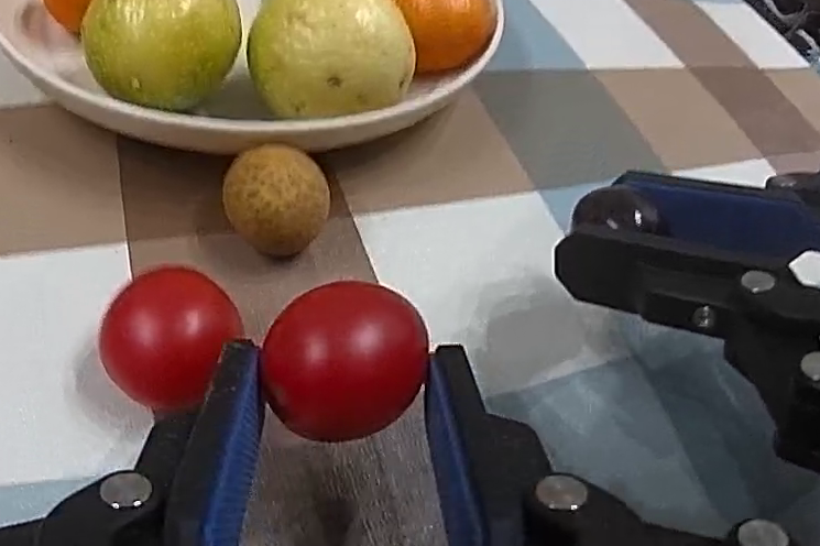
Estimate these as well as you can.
Operator: Would a depth camera at this viewpoint give the brown longan a lesser depth reading than the red tomato at pixel [343, 362]?
A) yes
B) no
Robot: B
Operator: If this photo were mirrored left to right, would the brown longan end up on the right half?
A) yes
B) no
Robot: A
